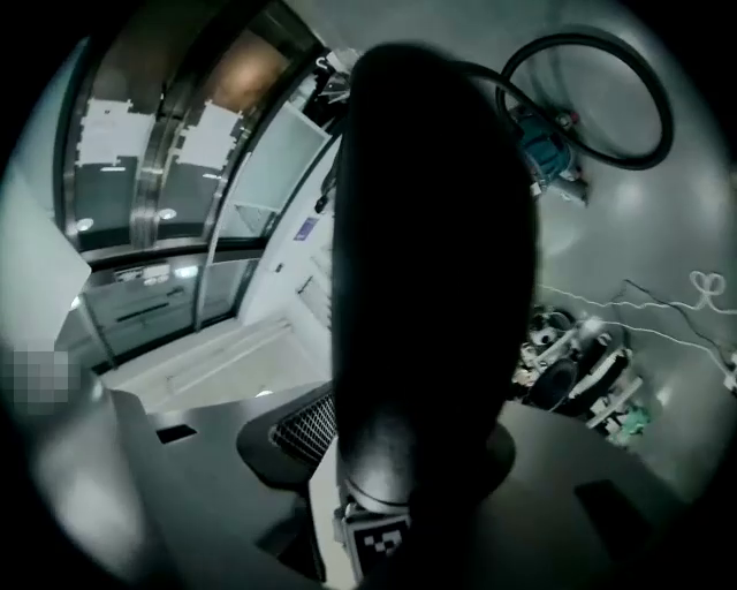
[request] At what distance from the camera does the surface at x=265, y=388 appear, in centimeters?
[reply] 377.1 cm
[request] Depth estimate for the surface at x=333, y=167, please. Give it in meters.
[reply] 1.827 m
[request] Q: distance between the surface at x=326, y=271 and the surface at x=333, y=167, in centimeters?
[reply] 214.0 cm
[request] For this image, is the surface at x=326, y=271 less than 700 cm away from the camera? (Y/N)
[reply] Y
